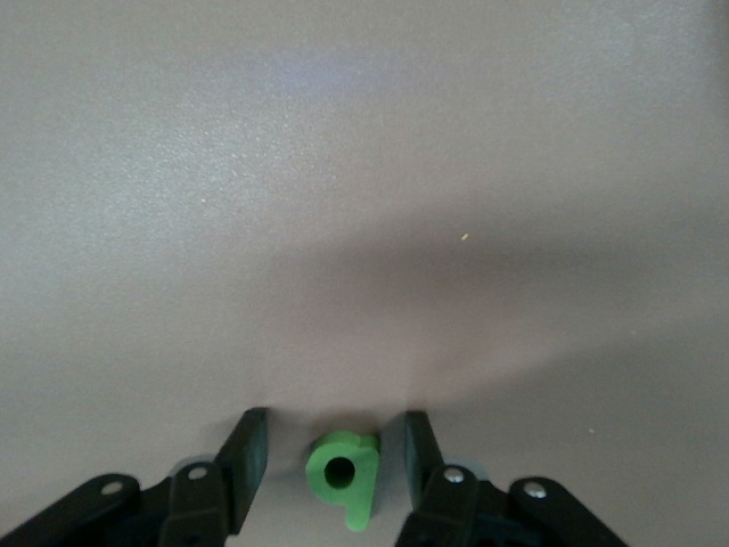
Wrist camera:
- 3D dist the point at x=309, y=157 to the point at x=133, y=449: 123 millimetres
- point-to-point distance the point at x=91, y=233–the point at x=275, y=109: 75 millimetres
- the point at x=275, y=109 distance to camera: 141 millimetres
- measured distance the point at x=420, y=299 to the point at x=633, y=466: 97 millimetres
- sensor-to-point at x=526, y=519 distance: 99 millimetres
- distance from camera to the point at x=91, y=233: 149 millimetres
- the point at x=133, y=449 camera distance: 159 millimetres
